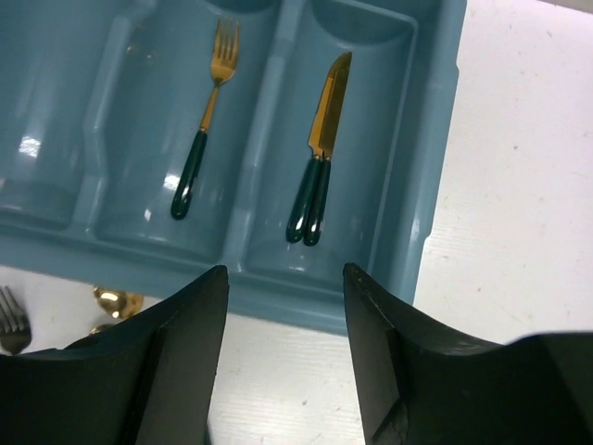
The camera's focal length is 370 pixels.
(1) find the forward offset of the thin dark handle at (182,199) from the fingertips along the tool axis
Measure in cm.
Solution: 14.9
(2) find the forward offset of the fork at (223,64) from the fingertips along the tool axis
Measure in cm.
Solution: 25.7
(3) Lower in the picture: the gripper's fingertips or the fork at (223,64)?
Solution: The gripper's fingertips.
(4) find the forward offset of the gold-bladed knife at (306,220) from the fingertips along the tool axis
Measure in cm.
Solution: 14.2
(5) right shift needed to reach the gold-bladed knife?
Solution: Yes.
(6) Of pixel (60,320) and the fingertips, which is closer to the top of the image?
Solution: The fingertips.
